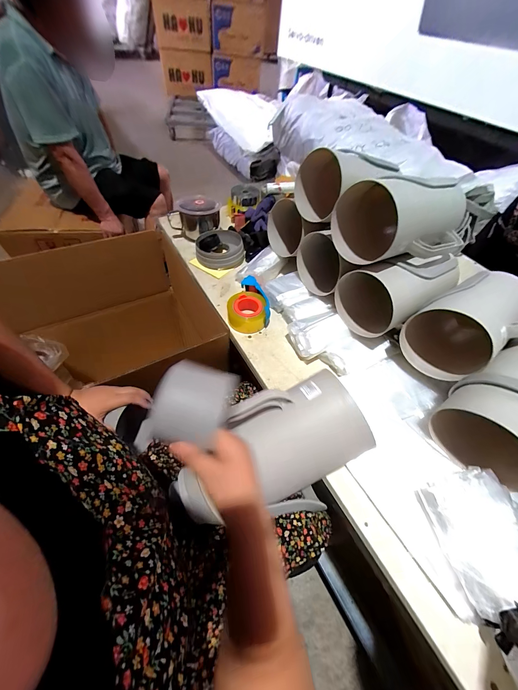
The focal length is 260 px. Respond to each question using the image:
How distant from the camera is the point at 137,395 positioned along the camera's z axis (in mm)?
467

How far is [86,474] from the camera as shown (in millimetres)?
237

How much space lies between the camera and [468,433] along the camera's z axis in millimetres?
485

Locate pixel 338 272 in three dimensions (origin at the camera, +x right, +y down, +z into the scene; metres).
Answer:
(0.192, -0.173, 0.632)

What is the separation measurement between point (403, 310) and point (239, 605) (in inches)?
22.57

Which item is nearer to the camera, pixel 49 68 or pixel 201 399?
pixel 201 399

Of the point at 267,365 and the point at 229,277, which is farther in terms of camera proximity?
the point at 229,277

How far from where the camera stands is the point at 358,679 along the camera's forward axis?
29.32 inches

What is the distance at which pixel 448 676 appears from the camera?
1.207ft

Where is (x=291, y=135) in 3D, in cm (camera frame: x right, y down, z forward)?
(13.3, -86.9, 109.2)

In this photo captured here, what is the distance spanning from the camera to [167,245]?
0.882 m

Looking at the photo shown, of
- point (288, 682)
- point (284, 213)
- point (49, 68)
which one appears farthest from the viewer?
point (49, 68)

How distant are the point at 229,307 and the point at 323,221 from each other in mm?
315

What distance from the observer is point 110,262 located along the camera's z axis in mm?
956

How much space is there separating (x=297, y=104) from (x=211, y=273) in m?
0.762

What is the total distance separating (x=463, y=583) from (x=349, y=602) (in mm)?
495

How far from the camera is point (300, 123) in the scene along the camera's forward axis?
1.032 metres

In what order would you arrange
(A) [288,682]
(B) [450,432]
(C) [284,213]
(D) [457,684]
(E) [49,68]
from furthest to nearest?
(E) [49,68] > (C) [284,213] > (B) [450,432] > (D) [457,684] > (A) [288,682]

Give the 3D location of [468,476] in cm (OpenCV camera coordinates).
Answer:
(35.3, 22.1, 44.4)

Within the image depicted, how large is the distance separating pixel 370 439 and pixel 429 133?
2.015m

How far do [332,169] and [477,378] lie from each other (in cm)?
56.5

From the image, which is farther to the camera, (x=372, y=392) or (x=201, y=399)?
(x=372, y=392)

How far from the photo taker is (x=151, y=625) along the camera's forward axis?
196 millimetres
